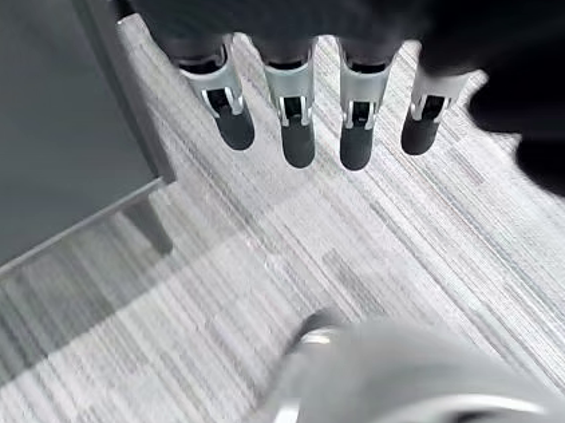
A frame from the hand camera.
- Could you figure out which of the spot at (418,174) and the spot at (129,368) is farther away?
- The spot at (418,174), it's more distant.
- which one closer to camera, the spot at (193,134) or the spot at (251,292)?
- Closer: the spot at (251,292)
- Which sits in front relative to the camera, the spot at (317,264) or the spot at (446,134)?
- That's the spot at (317,264).
- Tell me the distance from the camera to the spot at (185,315). (in inches) Roughly is fine.
- Close to 24 in.
- Measure how far the spot at (193,134) and the spot at (251,292) are from each other. (in inches) Roughly is fine.
- About 11 in.
